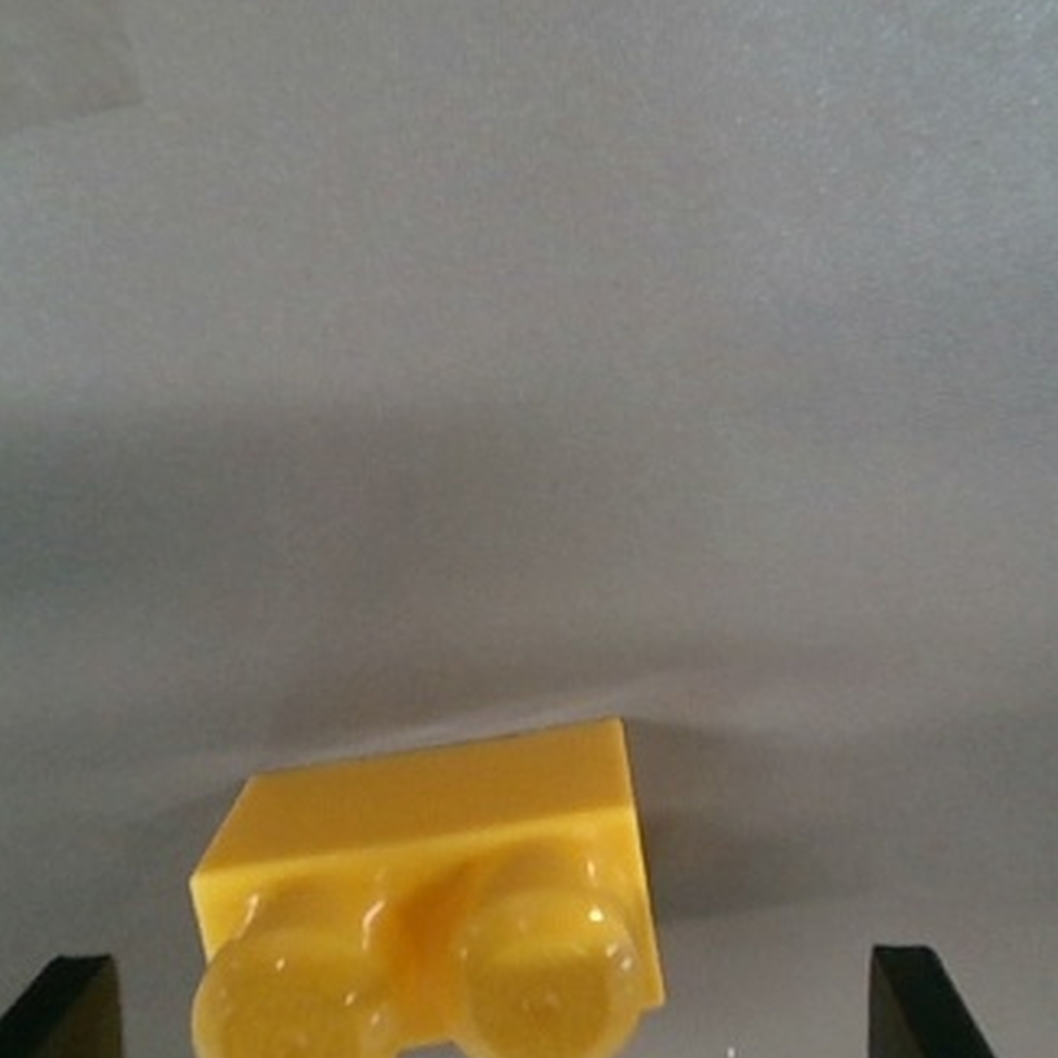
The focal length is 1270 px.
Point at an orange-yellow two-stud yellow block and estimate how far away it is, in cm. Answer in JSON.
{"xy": [445, 893], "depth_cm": 17.4}
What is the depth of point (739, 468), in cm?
20.2
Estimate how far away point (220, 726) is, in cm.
20.4
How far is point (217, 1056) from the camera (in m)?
0.160
